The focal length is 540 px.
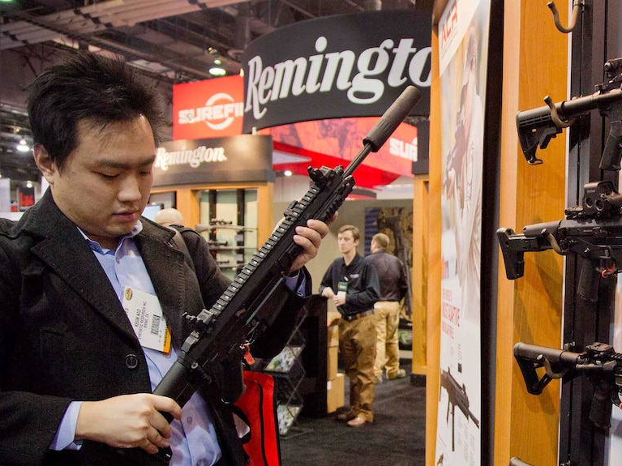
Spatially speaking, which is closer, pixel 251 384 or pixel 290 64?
pixel 251 384

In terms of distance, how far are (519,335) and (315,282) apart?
8.92 m

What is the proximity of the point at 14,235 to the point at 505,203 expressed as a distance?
101cm

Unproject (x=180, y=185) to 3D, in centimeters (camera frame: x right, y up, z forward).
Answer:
(-173, 62, 717)

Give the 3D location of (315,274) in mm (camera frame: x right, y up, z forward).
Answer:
(74, -764, 10048)

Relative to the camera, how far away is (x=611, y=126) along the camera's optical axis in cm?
84

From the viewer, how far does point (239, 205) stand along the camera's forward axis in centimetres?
728

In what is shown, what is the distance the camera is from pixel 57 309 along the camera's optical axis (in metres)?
1.10

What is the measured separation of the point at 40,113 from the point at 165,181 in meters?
6.35

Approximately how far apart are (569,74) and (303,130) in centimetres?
656

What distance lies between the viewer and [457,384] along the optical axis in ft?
4.79

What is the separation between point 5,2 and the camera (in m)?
7.70

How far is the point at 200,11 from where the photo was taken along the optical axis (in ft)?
30.4

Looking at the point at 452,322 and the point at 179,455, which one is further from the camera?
the point at 452,322

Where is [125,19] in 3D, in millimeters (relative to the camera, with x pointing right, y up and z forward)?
(-2431, 2792, 7098)

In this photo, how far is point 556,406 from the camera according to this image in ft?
3.39

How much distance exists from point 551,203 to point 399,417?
166 inches

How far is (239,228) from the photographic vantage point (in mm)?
6972

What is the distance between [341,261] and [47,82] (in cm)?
400

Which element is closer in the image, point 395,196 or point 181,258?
point 181,258

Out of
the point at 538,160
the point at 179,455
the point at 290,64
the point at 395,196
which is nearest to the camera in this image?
the point at 538,160

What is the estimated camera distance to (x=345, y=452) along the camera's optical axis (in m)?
4.02

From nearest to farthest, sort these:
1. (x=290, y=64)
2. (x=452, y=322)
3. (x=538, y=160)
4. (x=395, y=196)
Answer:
(x=538, y=160) → (x=452, y=322) → (x=290, y=64) → (x=395, y=196)
